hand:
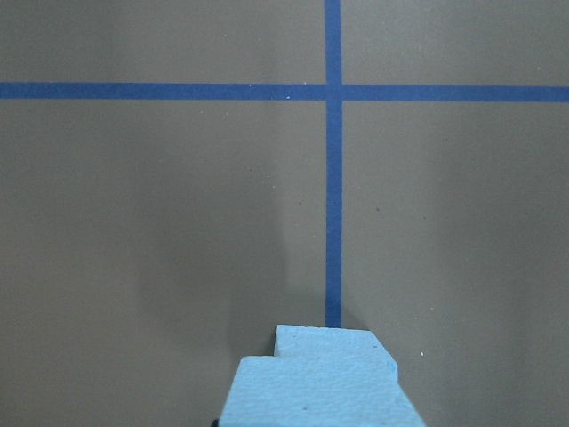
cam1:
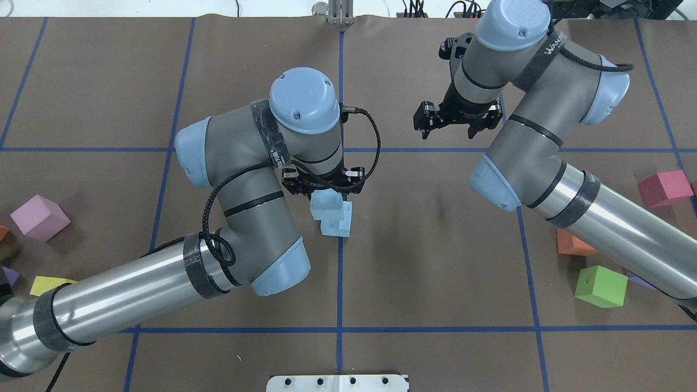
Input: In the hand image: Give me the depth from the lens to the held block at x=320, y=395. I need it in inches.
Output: 5.5
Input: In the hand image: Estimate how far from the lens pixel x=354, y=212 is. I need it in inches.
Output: 10.2
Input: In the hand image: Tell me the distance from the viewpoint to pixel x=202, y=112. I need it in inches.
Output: 10.0
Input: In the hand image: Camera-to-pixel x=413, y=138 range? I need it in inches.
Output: 10.2
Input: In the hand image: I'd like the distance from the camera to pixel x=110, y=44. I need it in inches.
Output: 9.8
